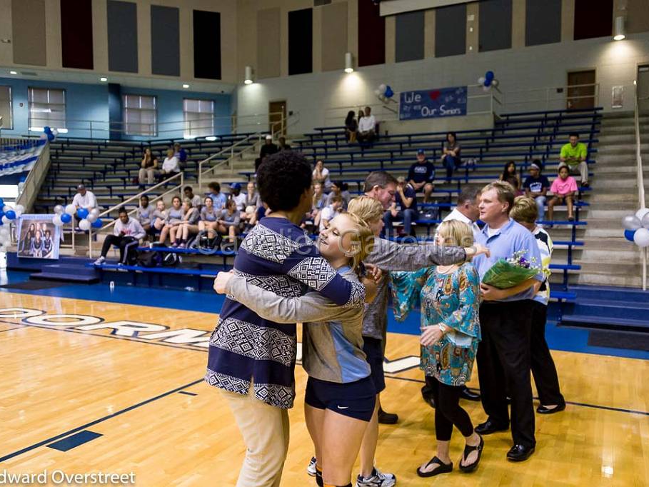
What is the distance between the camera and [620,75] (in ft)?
47.9

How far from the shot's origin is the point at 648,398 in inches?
159

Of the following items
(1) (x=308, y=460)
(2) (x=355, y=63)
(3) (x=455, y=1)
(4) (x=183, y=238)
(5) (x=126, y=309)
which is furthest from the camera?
(2) (x=355, y=63)

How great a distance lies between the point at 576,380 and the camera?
178 inches

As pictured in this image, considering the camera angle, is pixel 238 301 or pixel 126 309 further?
pixel 126 309

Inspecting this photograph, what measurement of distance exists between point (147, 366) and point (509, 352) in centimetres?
330

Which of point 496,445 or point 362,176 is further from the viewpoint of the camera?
point 362,176

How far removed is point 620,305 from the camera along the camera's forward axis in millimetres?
6531

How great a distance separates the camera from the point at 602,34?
14.7 m

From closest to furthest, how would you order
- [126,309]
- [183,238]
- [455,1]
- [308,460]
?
[308,460], [126,309], [183,238], [455,1]

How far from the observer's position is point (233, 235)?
32.6 ft

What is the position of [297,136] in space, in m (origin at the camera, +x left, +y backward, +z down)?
(0.92, -18.29, -3.65)

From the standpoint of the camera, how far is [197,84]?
2009 centimetres

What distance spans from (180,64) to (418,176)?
12.5 m

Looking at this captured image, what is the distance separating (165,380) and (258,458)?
2946 mm

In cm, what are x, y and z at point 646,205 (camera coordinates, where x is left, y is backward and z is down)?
(-534, -880, -63)

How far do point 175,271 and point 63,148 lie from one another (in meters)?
11.6

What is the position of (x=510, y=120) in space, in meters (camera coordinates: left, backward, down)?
(-5.00, -14.36, -3.32)

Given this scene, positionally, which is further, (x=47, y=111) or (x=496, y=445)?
(x=47, y=111)

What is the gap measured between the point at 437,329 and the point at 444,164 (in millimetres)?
9532

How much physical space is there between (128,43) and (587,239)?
17.0m

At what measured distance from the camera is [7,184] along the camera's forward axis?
60.6ft

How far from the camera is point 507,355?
2982mm
